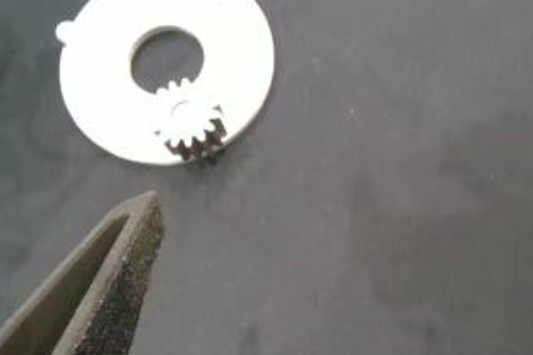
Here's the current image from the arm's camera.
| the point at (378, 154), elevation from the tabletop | 0.0 in. |
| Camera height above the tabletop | 12.8 in. |
